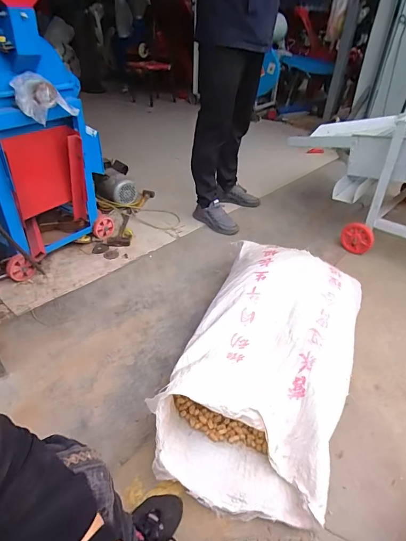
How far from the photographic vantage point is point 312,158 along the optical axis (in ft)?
8.21

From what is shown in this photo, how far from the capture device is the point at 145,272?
1.41 meters

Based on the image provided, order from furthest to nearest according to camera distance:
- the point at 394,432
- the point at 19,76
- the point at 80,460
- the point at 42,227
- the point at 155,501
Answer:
the point at 42,227 → the point at 19,76 → the point at 394,432 → the point at 155,501 → the point at 80,460

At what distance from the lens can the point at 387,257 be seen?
153.5 cm

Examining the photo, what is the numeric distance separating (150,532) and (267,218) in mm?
1456

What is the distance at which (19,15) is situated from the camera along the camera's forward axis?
972 mm

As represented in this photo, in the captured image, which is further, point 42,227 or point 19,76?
point 42,227

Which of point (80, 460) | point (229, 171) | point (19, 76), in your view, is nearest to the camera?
point (80, 460)

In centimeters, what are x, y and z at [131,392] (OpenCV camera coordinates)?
(-21.1, 35.9, 101.7)

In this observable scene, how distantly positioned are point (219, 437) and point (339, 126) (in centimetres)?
162.8

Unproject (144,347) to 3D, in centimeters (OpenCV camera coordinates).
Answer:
(-19.4, 25.6, 114.7)

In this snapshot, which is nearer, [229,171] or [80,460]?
[80,460]

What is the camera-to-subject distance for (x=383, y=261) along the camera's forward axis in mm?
1526

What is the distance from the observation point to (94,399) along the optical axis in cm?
98.8

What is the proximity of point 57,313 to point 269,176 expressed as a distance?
1512mm

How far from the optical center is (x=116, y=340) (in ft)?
3.78

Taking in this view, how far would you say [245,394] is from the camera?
0.83 m

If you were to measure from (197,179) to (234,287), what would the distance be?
0.76 metres

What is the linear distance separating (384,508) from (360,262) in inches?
38.94

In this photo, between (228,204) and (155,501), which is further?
(228,204)

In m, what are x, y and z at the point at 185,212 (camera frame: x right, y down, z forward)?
(-0.092, -0.301, 1.782)

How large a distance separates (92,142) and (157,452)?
1173mm

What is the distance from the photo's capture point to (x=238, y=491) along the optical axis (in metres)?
0.80
